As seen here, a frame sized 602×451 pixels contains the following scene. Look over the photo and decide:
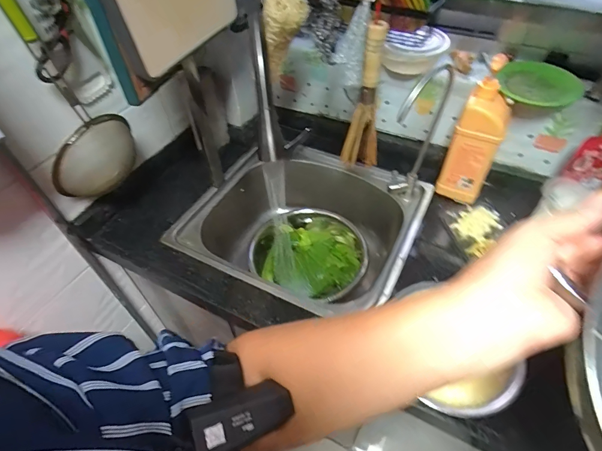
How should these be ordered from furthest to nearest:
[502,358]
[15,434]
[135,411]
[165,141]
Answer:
[165,141] > [502,358] > [135,411] > [15,434]

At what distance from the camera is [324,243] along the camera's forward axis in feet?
2.742

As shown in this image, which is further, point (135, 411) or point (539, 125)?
point (539, 125)

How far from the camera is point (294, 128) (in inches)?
35.08

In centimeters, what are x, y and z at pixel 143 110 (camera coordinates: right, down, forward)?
(-33.3, -24.3, 75.2)

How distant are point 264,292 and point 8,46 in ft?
1.761

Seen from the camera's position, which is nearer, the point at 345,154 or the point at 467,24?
the point at 345,154

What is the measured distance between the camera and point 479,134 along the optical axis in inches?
25.84

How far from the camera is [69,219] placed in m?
0.691

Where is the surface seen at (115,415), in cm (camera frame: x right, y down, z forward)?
(-9.8, 10.0, 18.7)

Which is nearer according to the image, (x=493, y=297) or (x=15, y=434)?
(x=15, y=434)

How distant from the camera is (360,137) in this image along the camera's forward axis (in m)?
0.652

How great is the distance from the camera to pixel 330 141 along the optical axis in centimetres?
96.9

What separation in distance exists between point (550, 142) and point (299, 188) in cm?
55.9

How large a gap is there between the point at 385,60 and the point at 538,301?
0.589m

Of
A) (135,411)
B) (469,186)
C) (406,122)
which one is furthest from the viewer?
(406,122)

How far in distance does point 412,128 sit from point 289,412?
2.380 feet

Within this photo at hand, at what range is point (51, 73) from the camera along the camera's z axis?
54.6 cm

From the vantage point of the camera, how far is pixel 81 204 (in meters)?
0.692

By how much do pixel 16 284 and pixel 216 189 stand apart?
0.423 meters

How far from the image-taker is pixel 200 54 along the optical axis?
0.790 m

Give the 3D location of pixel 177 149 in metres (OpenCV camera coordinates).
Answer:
(-0.305, -0.189, 0.876)

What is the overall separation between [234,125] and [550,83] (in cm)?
66.8
